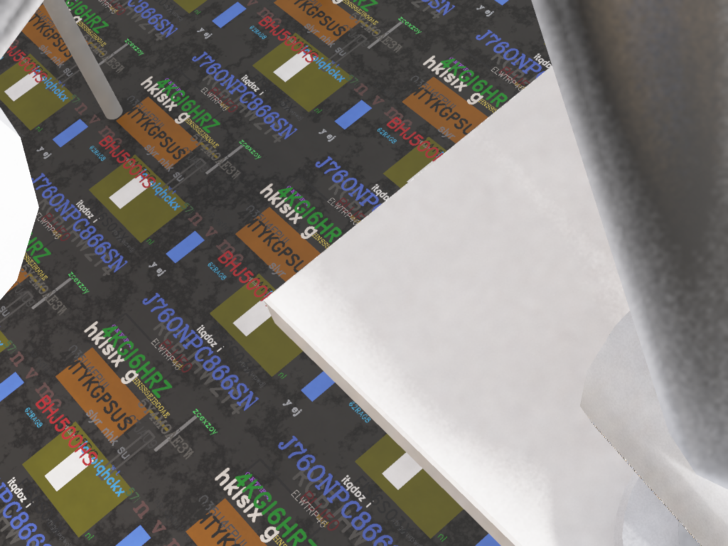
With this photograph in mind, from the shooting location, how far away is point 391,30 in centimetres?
207.6

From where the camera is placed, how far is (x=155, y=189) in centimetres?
199.6

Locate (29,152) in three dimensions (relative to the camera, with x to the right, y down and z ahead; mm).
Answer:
(-513, -185, 2088)

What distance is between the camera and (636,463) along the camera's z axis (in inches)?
19.98

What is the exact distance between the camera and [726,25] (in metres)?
0.245

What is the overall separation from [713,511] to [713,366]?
0.116 meters

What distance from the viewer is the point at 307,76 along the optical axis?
2058mm

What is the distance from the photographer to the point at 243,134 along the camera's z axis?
6.629 ft

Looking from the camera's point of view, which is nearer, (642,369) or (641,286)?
(641,286)

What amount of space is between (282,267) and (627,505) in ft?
4.212

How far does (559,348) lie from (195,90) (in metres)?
1.466

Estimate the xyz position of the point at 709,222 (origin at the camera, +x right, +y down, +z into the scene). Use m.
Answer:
(0.078, -0.011, 0.307)

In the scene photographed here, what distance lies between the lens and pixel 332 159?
1959 millimetres

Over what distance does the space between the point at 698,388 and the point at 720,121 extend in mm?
144

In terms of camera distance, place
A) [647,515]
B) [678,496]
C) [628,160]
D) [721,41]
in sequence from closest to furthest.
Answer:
[721,41] → [628,160] → [678,496] → [647,515]

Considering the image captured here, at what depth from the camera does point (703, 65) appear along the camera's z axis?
0.842ft

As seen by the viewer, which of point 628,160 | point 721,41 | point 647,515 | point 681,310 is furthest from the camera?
point 647,515

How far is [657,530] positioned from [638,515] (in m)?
0.011

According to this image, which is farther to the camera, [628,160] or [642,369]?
[642,369]

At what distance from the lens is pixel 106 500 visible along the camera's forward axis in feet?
5.663

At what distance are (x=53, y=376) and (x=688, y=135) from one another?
165.3 cm

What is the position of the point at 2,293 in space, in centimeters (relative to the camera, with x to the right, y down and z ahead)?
(-9.0, 0.5, 33.7)

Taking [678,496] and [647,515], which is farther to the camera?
[647,515]
